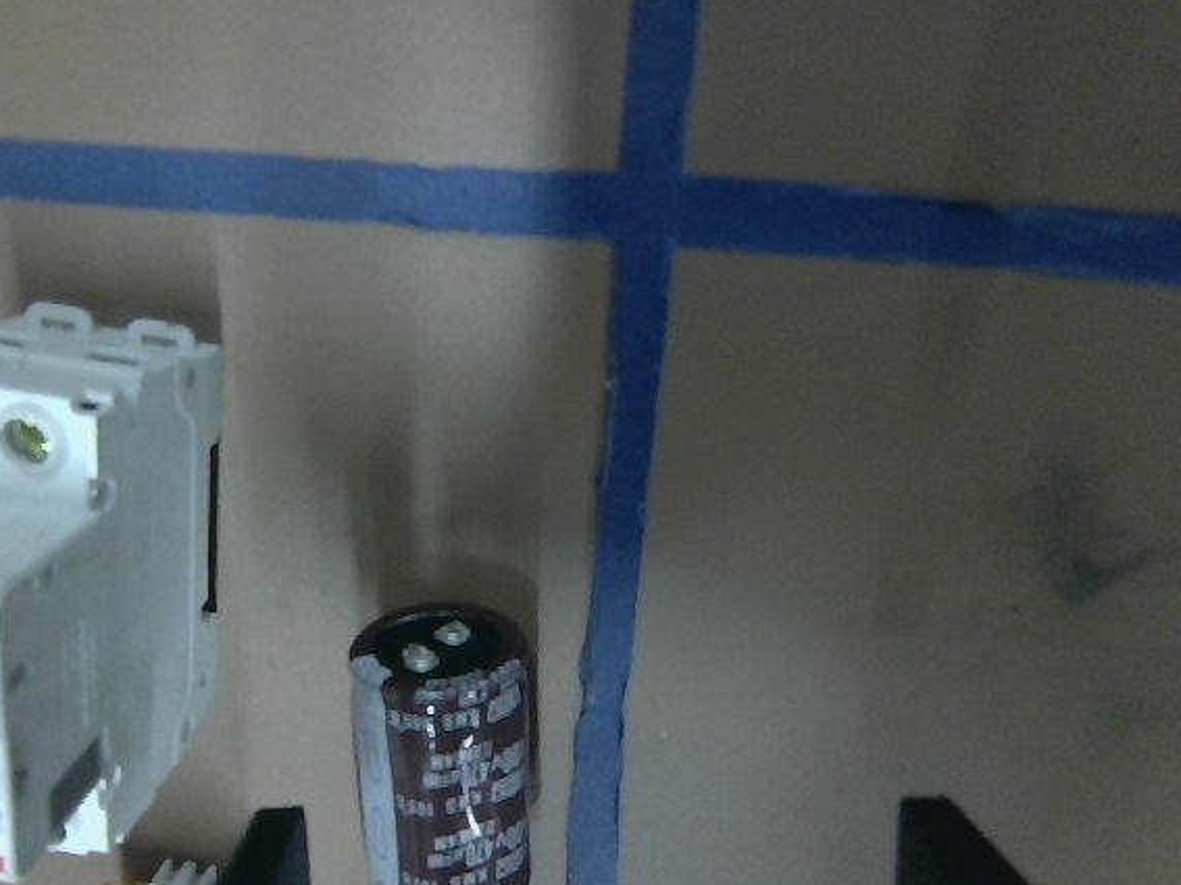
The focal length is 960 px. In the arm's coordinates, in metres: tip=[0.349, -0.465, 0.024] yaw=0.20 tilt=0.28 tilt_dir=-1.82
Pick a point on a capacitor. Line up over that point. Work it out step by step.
Capacitor: at (446, 767)
Spot straight below the gripper: (601, 725)
Error right in the picture: about -0.024 m
Error up in the picture: about 0.010 m (as if seen from straight overhead; perspective puts the point's pixel below the landing spot)
Picture right, in the arm's axes = (cos(yaw), sin(yaw)) = (cos(0.20), sin(0.20)) = (0.980, 0.199)
Picture up, in the arm's axes = (-sin(yaw), cos(yaw)) = (-0.199, 0.980)
Move = error right * picture right + error up * picture up = -0.024 * (0.980, 0.199) + 0.010 * (-0.199, 0.980) = (-0.026, 0.005) m
Target = tip + move = (0.349, -0.465) + (-0.026, 0.005) = (0.323, -0.460) m
Length of the move = sqrt((-0.026)^2 + 0.005^2) = 0.026 m
Lined up before the move (within 0.02 m)? 0.026 >= 0.02, so no
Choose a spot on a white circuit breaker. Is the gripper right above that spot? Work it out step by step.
White circuit breaker: at (17, 642)
Spot straight below the gripper: (601, 725)
Error right in the picture: about -0.070 m
Error up in the picture: about 0.050 m
Picture right, in the arm's axes = (cos(yaw), sin(yaw)) = (cos(0.20), sin(0.20)) = (0.980, 0.199)
Picture up, in the arm's axes = (-sin(yaw), cos(yaw)) = (-0.199, 0.980)
Move = error right * picture right + error up * picture up = -0.070 * (0.980, 0.199) + 0.050 * (-0.199, 0.980) = (-0.079, 0.035) m
Target = tip + move = (0.349, -0.465) + (-0.079, 0.035) = (0.270, -0.430) m
Length of the move = sqrt((-0.079)^2 + 0.035^2) = 0.086 m
Lined up (within 0.02 m)? 0.086 >= 0.02, so no
